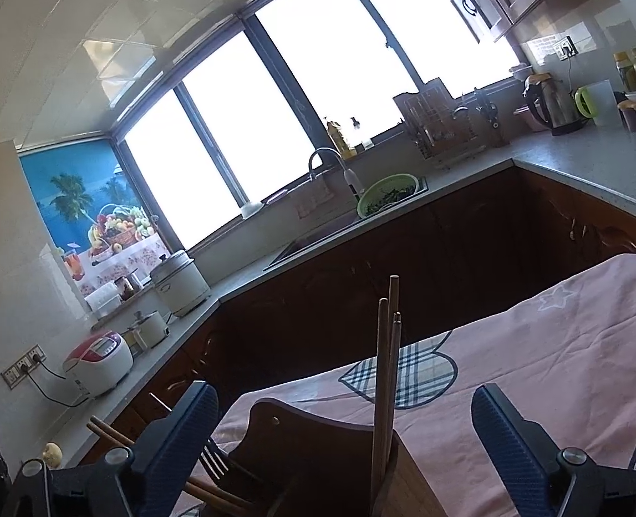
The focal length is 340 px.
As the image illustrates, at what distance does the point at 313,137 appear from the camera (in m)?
1.80

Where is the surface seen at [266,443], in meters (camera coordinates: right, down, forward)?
(-0.035, 0.118, 0.196)

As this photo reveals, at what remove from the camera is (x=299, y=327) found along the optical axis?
1.43 m

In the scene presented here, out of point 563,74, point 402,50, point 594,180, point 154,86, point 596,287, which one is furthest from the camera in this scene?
point 154,86

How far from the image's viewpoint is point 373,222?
1.21 meters

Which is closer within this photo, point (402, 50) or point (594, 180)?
point (594, 180)

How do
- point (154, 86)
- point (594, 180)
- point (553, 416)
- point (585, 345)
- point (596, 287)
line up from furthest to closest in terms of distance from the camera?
point (154, 86) > point (594, 180) > point (596, 287) > point (585, 345) > point (553, 416)

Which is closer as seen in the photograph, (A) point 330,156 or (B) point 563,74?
(B) point 563,74

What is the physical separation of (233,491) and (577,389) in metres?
0.30

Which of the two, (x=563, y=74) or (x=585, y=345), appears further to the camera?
(x=563, y=74)

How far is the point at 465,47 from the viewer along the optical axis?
1415mm

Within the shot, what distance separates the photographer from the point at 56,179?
1579 millimetres

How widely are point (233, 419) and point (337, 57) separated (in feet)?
5.80

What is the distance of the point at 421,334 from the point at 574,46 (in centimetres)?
136.5

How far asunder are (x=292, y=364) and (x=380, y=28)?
176.7 cm

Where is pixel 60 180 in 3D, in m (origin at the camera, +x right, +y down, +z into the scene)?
(-1.568, -0.514, 1.601)

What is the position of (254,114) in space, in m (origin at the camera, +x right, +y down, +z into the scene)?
(-0.380, -0.848, 1.862)

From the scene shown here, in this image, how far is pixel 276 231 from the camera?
1.87m

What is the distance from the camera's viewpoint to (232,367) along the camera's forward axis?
1418 millimetres

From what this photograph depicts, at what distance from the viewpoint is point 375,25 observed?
1510mm

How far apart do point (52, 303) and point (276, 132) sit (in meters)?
1.50

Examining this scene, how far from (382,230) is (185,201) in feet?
4.95

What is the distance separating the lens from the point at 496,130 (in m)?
1.27
